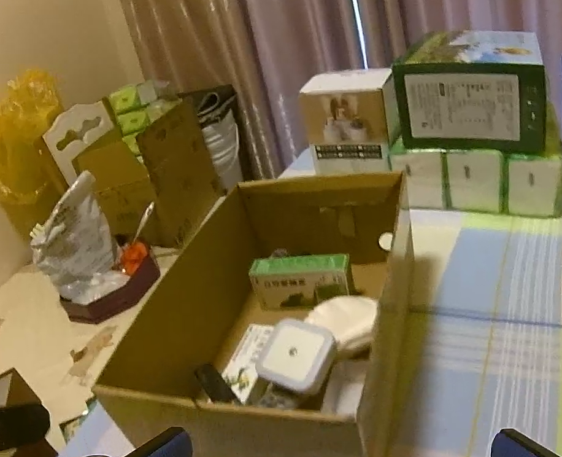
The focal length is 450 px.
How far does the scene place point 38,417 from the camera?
0.174m

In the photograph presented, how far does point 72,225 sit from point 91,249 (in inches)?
3.54

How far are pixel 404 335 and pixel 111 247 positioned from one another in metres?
1.061

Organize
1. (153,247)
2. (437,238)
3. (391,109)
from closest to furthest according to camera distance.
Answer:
(437,238) → (391,109) → (153,247)

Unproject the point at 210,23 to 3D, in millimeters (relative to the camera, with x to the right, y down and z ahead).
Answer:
(-308, -855, 1761)

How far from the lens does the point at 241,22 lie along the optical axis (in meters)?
1.689

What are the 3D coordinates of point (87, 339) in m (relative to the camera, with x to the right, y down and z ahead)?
(-0.516, 0.266, 1.110)

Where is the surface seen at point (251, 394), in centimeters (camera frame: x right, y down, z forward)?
(-3.0, 15.5, 41.7)

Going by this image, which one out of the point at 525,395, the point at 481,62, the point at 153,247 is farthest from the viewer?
the point at 153,247

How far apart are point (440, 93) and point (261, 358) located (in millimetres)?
412

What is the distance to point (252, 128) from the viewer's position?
1.889m

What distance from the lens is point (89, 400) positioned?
0.857m

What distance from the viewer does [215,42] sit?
1.804m

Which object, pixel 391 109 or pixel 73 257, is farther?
pixel 73 257

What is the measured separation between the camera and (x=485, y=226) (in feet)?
1.979

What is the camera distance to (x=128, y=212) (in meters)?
1.376

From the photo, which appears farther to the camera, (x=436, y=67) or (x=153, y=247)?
(x=153, y=247)

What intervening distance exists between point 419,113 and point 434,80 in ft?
0.182

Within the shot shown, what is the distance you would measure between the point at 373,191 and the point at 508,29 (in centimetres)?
121.7

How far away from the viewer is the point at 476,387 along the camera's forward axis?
1.267 feet

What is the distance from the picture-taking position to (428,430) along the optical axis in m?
0.361

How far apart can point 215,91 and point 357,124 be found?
1.219 meters

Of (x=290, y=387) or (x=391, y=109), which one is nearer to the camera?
(x=290, y=387)
